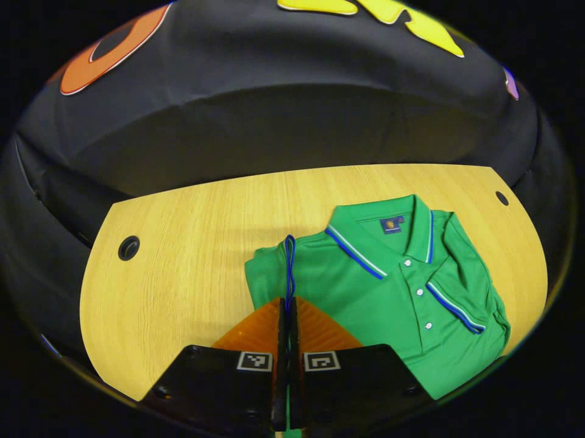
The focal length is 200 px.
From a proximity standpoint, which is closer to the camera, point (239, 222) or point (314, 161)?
point (239, 222)

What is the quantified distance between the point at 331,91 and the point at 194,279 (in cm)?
34.0

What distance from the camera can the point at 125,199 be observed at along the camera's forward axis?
0.316m

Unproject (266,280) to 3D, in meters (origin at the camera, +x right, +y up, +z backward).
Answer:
(-0.028, -0.076, -0.201)

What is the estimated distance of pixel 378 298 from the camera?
0.184 m

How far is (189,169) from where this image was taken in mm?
301

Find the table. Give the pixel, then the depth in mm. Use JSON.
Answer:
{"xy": [128, 247], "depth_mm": 238}

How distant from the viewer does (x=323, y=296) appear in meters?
0.194

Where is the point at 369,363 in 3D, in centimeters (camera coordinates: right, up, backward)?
(3.1, -6.5, -5.2)

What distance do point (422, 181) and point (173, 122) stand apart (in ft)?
1.467

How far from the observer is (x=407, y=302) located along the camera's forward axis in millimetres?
174

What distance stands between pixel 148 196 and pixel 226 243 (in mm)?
238

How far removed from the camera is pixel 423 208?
0.822 ft

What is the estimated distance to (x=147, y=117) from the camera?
0.194 metres

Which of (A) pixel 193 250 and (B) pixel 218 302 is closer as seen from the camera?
(B) pixel 218 302

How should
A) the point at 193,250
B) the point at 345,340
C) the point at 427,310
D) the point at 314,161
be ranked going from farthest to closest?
the point at 314,161
the point at 193,250
the point at 427,310
the point at 345,340

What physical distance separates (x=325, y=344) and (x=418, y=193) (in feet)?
1.063

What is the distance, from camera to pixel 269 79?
195mm
